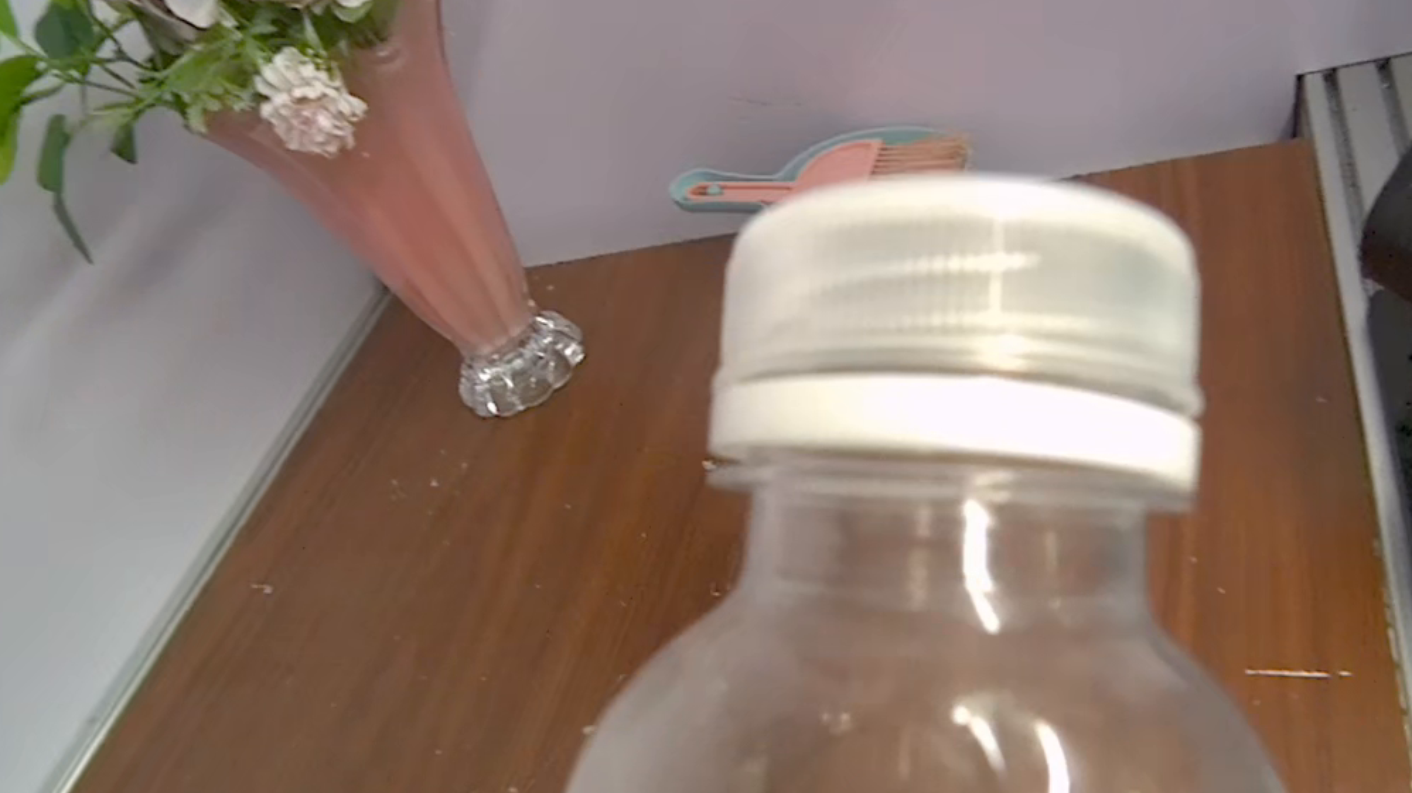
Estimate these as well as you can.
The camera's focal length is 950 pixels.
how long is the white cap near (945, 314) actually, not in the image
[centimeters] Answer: I make the white cap near (945, 314) about 3.4 centimeters.
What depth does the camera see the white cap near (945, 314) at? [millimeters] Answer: Its depth is about 61 millimeters.
